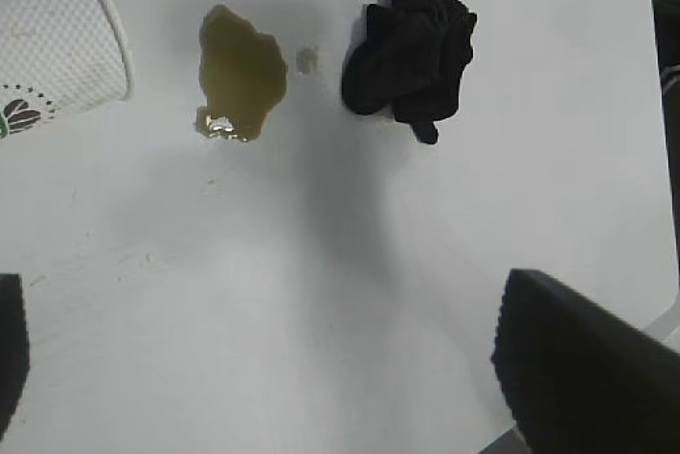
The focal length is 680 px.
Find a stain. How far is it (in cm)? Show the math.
Position in the image: (241, 62)
Opposite edges: (239, 139), (244, 20)
Apparent size = sqrt((244 - 239)^2 + (139 - 20)^2) = 119 px
True size: about 7.1 cm
Depth = focal length * true size / apparent size = 680 * 7.1 / 119 = 40.6 cm
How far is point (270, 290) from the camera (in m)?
0.430
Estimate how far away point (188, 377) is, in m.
0.402
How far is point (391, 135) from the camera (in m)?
0.453
